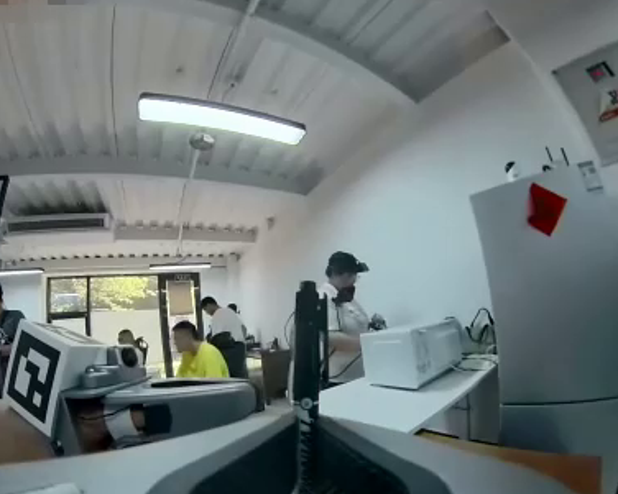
the spot at pixel (385, 271) distance to camera: 7.0 feet.
camera range to the spot at pixel (438, 204): 5.8 feet.
the spot at pixel (365, 91) z distance from camera: 6.6 feet.
nearest to cam (the spot at pixel (166, 114)|the spot at pixel (119, 412)): The spot at pixel (119, 412).
